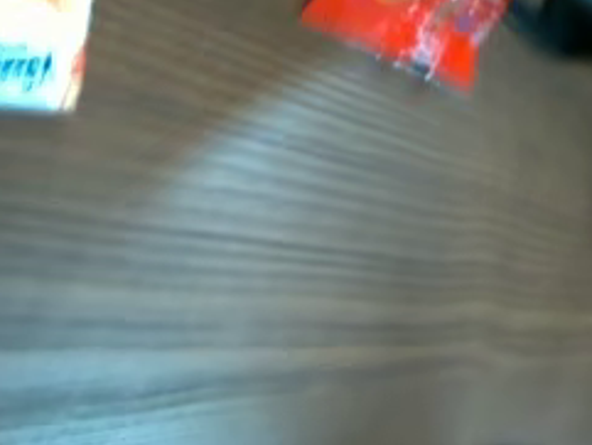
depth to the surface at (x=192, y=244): 29.1 centimeters
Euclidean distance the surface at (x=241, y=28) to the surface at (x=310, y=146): 6.4 centimeters
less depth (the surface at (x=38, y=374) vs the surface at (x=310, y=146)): the surface at (x=38, y=374)
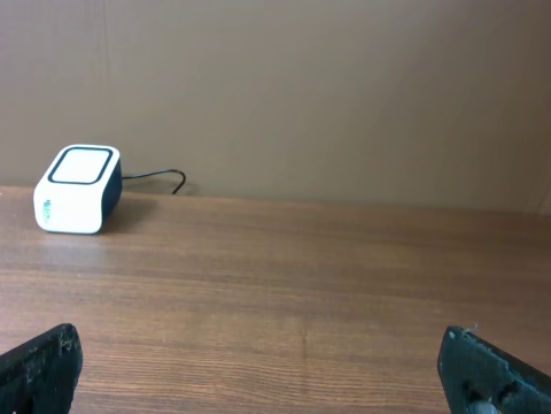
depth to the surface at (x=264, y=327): 36.2 centimeters
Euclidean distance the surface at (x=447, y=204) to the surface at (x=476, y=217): 5.1 centimeters
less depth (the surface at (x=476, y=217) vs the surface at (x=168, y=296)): the surface at (x=168, y=296)
